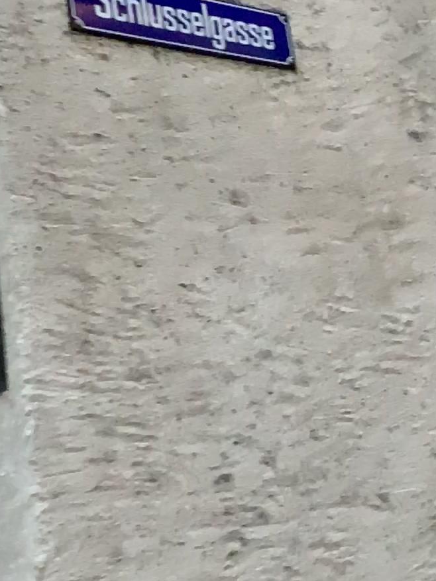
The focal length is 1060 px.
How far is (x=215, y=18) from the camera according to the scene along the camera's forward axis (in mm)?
3510

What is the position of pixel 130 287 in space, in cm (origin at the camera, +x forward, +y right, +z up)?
(304, -25, 1)

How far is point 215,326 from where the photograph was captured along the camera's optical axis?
3189 millimetres

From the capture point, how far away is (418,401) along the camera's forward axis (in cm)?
363

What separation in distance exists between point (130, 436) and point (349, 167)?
136 cm

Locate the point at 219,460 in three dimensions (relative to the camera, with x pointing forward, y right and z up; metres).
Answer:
(3.06, 0.01, -0.49)

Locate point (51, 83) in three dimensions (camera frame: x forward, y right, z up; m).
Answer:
(3.04, -0.48, 0.60)

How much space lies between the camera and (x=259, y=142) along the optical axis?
350cm

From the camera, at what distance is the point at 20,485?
2.79m

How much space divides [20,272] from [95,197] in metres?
0.33

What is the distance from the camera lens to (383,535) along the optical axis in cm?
337

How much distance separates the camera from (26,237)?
2888mm

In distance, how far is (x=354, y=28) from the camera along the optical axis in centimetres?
394

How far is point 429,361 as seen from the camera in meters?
3.72
